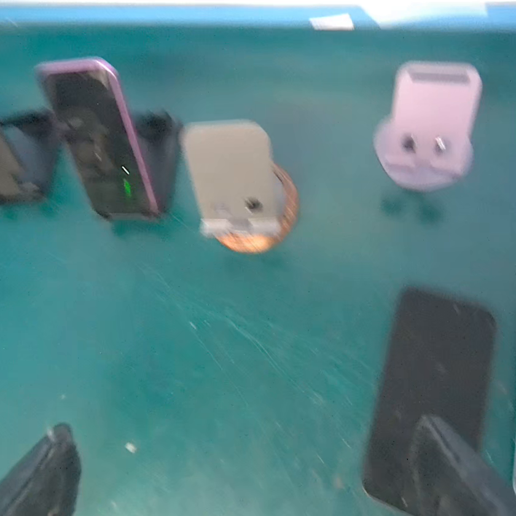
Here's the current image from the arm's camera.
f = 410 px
[request] In the real world, how long is the purple-edged phone?
[reply] The longest side of the purple-edged phone is approximately 5.8 inches.
